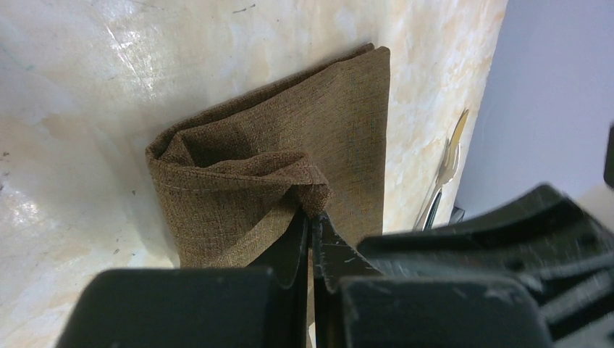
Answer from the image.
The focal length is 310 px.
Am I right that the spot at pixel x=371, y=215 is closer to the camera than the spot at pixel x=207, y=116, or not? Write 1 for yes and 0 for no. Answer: 0
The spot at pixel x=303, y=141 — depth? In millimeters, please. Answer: That's 193 millimetres.
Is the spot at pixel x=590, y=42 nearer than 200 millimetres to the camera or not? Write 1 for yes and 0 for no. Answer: 0
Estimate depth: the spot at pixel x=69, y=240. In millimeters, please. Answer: Roughly 123 millimetres from the viewpoint.
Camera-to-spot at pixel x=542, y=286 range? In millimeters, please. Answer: It's roughly 147 millimetres from the lens.
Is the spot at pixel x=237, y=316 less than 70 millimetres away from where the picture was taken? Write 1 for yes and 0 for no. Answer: 1
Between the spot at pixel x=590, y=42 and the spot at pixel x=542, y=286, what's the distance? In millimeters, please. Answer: roughly 386 millimetres
